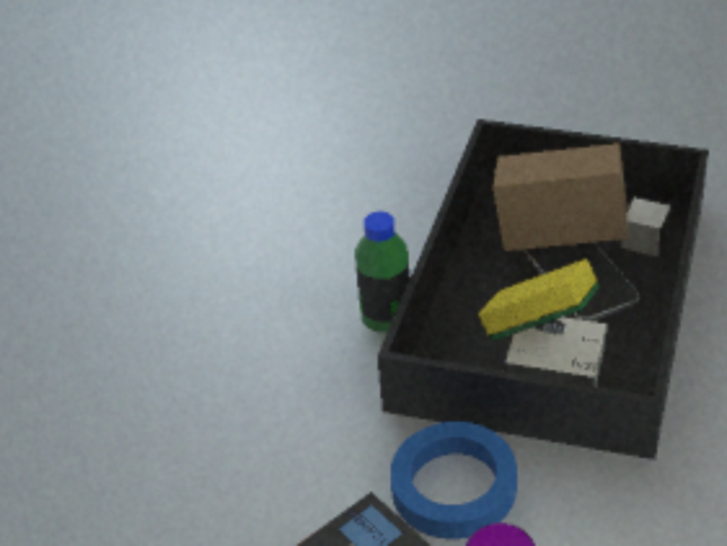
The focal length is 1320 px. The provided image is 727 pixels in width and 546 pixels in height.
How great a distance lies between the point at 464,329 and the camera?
1.333 m

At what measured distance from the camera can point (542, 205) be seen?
133.9 cm

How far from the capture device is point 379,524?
1.126 metres

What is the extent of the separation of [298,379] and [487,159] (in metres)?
0.366

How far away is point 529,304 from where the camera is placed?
1.216 metres

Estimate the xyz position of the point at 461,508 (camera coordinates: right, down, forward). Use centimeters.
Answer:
(8.5, 20.2, 114.3)

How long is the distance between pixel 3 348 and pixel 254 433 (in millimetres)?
288

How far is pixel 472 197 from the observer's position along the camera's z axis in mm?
1476

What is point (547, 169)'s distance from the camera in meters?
1.347

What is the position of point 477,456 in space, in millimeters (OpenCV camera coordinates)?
(104, 167, 1210)

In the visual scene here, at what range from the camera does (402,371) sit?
1217 mm

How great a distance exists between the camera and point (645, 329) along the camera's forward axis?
131.3 cm
